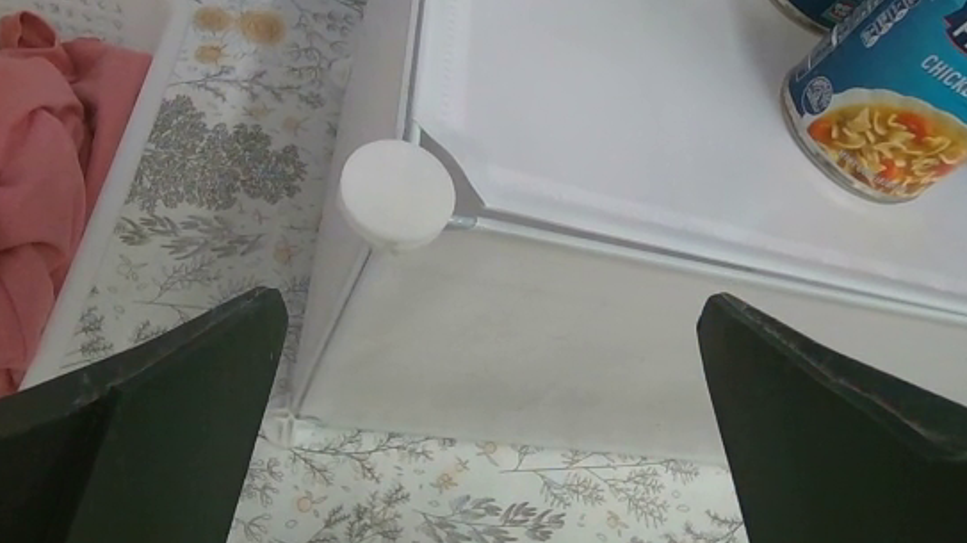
[request] Is the arm lined up on the white box at (590, 86), give or take 0.05 m?
[reply] no
[request] With respect to the gripper, is the blue Progresso soup can at (950, 57) located on the left or on the right? Reply in plain English.
[reply] The blue Progresso soup can at (950, 57) is positioned to the gripper's right.
[request] How much does the wrist need to advance for the fingertips to be even with the white box at (590, 86)? Round it. Reply in plain English.
[reply] Ignoring sideways offset, the white box at (590, 86) is ahead of the fingertips along the approach axis by 0.14 m.
[request] How far away along the pointing direction is the blue Progresso soup can at (950, 57) from the gripper fingertips? Round it. Reply in plain English.
[reply] Along the tool axis, the blue Progresso soup can at (950, 57) sits beyond the tool tip by 0.13 m.
